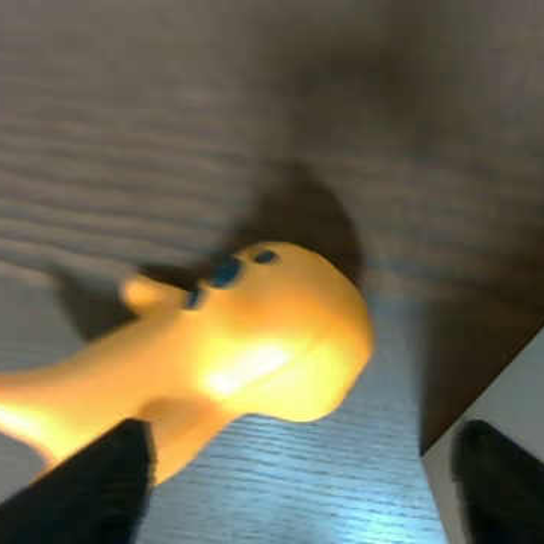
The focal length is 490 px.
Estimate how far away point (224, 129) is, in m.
0.22
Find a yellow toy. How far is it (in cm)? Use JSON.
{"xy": [250, 345], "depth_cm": 16.3}
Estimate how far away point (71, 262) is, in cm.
23.0
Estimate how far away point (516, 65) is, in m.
0.21
